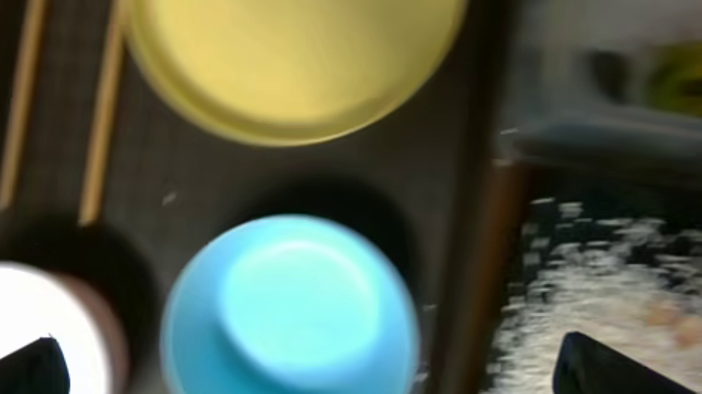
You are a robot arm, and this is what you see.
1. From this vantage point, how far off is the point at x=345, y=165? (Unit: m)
0.279
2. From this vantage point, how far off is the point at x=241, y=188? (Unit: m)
0.278
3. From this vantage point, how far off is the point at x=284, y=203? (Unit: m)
0.278
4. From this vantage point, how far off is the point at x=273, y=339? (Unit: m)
0.273
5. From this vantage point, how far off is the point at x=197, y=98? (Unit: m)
0.273
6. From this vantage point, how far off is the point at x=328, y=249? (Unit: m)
0.271
